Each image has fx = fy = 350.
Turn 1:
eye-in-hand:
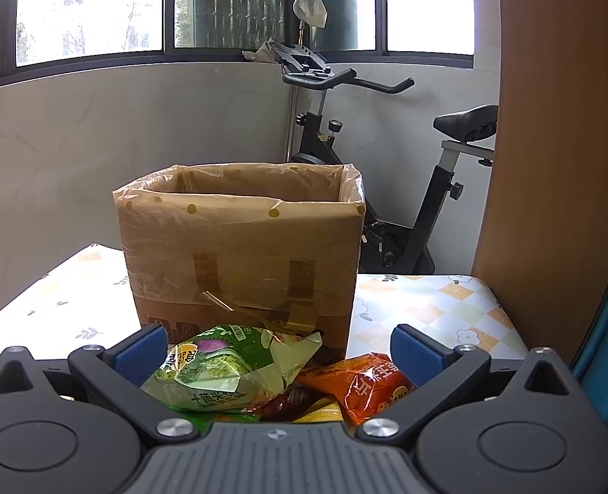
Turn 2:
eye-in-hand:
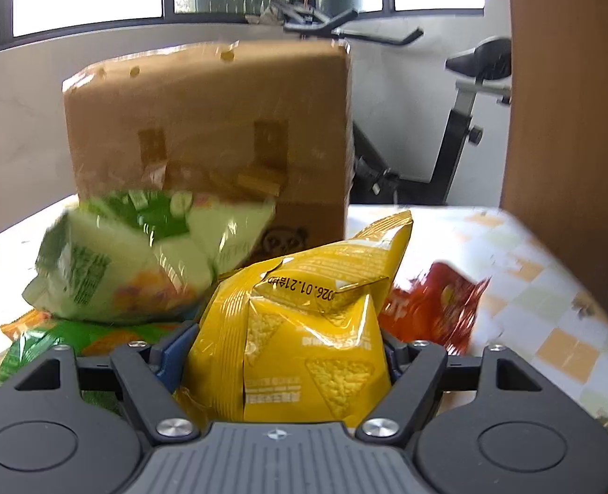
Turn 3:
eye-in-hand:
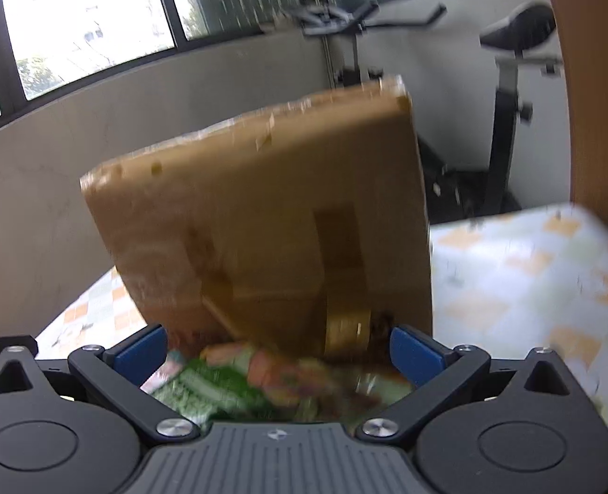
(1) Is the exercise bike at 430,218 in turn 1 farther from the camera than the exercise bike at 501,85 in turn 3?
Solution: yes
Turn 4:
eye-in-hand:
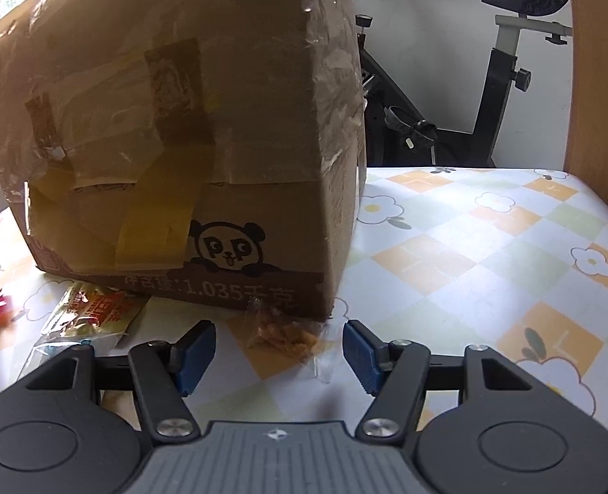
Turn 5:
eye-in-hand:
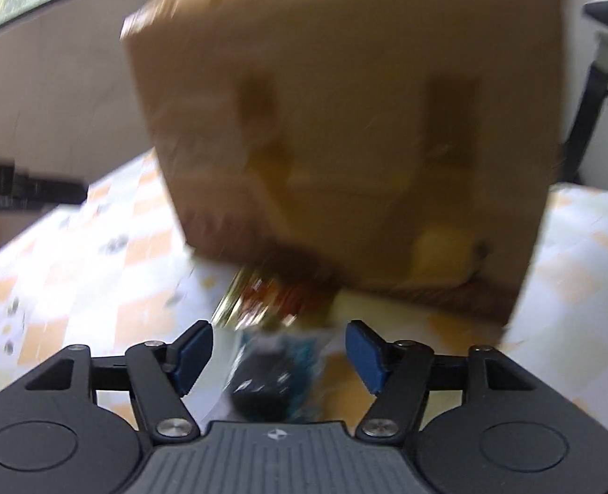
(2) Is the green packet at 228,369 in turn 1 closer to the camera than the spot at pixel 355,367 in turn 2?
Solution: no
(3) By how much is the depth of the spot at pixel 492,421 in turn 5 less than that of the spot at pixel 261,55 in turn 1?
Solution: 1427 millimeters
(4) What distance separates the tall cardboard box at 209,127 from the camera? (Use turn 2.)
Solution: approx. 274 millimeters
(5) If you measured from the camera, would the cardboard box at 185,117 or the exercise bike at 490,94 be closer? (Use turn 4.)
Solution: the cardboard box
